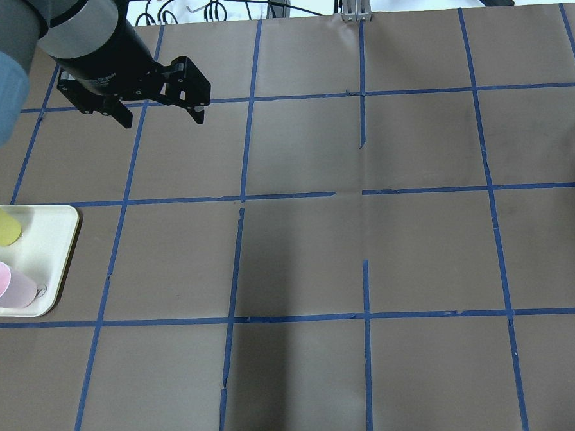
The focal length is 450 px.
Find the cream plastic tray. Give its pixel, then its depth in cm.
(43, 247), 86.9 cm
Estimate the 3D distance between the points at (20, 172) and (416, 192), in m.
0.83
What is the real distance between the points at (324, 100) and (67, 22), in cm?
65.4
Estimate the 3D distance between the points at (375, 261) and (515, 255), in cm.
25.5
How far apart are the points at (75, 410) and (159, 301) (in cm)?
21.0
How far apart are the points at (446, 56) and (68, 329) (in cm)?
93.1
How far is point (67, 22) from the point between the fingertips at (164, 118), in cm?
21.2
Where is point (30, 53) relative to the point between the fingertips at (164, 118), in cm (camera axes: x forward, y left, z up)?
-26.5, -2.3, -0.5
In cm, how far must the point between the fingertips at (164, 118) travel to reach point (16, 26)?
28.1
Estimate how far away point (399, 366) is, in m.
0.75
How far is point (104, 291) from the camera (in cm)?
83.0
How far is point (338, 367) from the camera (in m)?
0.75
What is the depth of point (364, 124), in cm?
95.0
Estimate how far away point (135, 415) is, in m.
0.74
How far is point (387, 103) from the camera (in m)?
0.97
